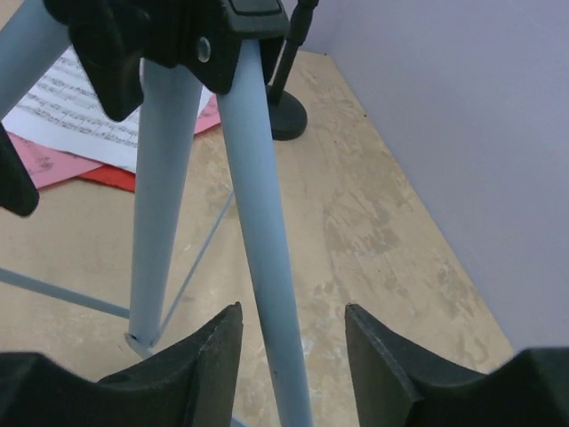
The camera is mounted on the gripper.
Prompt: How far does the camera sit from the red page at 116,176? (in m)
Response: about 0.386 m

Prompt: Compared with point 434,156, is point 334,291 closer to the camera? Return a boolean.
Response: true

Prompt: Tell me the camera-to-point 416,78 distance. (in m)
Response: about 0.539 m

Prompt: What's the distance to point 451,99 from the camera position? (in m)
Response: about 0.486 m

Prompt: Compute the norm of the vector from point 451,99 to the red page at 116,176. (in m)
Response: about 0.408 m

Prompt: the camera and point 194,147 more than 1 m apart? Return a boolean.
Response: false

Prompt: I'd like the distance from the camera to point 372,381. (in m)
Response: about 0.095 m

